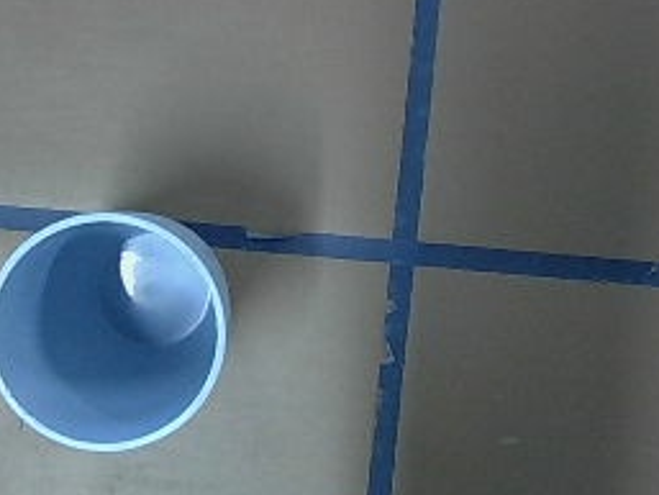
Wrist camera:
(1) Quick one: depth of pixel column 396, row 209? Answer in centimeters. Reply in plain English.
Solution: Looking through the camera, pixel column 396, row 209 is about 48.3 centimeters away.
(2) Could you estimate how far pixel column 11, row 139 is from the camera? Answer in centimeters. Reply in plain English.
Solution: Pixel column 11, row 139 appears at a camera distance of 48.0 centimeters.
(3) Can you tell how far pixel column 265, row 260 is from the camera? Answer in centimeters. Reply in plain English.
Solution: The camera sees pixel column 265, row 260 at a depth of 48.5 centimeters.
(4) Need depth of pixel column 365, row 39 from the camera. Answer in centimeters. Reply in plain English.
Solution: Seen from the camera, pixel column 365, row 39 lies at a depth of 47.6 centimeters.
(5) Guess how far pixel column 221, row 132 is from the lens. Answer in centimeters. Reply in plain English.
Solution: The range from the camera to pixel column 221, row 132 is 48.0 centimeters.
